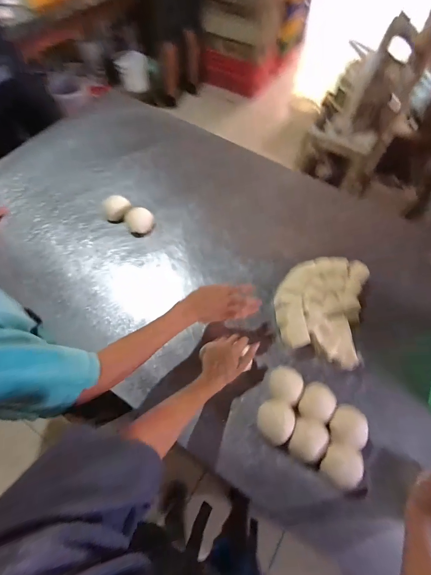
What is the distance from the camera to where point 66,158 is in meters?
1.003

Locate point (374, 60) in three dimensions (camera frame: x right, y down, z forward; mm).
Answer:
(718, -1027, 1292)

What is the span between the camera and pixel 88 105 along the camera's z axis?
1.102 metres

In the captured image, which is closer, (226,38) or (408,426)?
(408,426)

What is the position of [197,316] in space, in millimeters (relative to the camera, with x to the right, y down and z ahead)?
(-38, 62, 597)

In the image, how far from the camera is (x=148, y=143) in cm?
105.7

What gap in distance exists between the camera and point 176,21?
2.101 m

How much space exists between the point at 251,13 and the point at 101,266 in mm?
2411

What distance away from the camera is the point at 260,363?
2.258ft

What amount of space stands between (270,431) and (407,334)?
48.2cm

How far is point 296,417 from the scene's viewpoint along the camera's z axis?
0.610m

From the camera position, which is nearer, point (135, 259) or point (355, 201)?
point (135, 259)

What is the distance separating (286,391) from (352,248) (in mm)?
514

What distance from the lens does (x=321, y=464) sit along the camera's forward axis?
56.8 centimetres

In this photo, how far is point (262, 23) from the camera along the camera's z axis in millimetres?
2134

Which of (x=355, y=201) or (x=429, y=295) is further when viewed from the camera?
(x=355, y=201)

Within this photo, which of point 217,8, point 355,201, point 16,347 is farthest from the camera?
point 217,8

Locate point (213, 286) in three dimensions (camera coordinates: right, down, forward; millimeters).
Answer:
(-5, -2, 607)

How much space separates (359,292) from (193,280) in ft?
1.411

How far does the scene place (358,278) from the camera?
740 millimetres

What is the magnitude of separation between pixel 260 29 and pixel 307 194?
2.003 meters

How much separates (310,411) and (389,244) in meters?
0.538

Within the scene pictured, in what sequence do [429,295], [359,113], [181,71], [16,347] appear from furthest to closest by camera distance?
[181,71] > [359,113] > [429,295] > [16,347]
